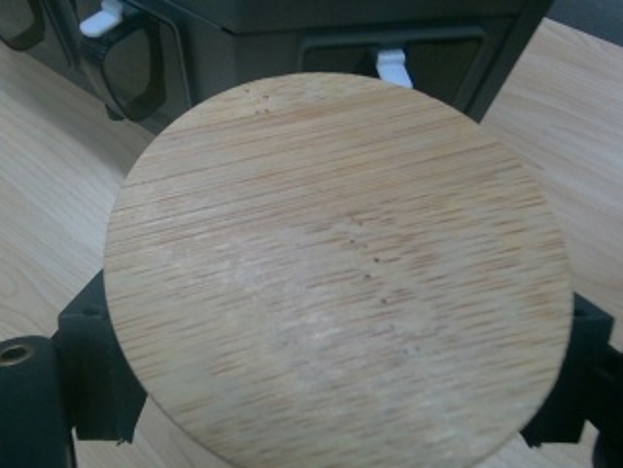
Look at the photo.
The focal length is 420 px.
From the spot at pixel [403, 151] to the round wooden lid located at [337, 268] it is 2 centimeters.
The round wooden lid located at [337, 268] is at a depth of 6 centimeters.
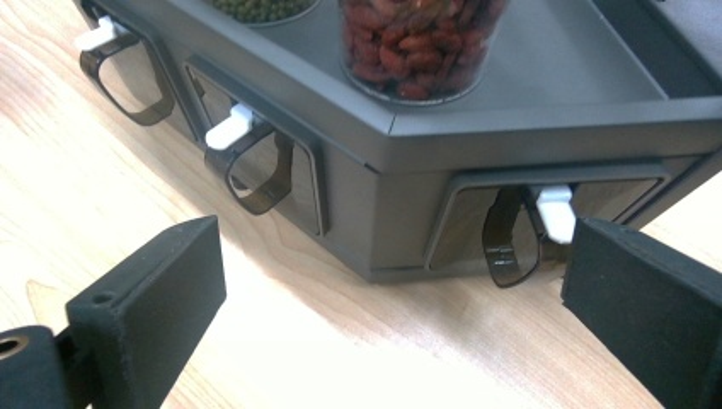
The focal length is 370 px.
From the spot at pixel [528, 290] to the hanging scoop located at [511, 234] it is 8 centimeters.
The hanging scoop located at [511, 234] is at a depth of 17 centimeters.
